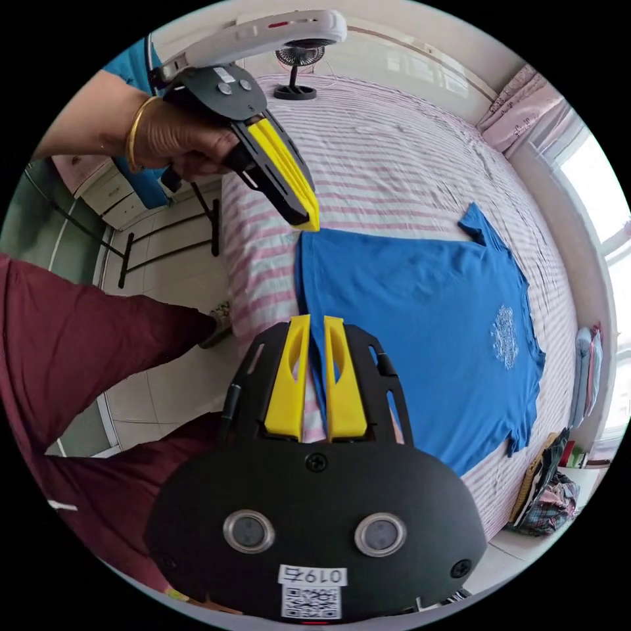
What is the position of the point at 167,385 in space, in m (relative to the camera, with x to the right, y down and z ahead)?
(-1.158, 0.511, 1.092)

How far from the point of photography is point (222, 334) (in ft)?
3.969

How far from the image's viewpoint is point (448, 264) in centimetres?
47.3

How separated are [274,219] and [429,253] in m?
0.453

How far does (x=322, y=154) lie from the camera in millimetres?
494

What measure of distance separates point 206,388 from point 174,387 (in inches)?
11.06

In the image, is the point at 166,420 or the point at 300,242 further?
the point at 166,420

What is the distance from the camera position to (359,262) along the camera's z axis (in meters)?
0.434

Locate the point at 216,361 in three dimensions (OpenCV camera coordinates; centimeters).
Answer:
(-73.2, 30.4, 121.5)

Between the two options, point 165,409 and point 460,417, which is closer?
point 460,417

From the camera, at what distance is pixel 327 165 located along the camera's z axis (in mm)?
488

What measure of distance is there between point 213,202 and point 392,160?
1586mm

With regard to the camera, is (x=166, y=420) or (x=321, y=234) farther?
(x=166, y=420)

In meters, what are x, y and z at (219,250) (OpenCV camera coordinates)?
(-0.808, -0.572, 1.345)

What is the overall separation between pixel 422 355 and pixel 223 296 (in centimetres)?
132.5

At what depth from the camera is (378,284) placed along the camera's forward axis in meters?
0.429

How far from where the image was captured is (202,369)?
1.182 metres

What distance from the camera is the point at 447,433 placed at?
14.82 inches

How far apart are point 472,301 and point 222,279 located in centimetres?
151.7

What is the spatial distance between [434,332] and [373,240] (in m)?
0.294

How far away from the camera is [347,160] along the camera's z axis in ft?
1.669
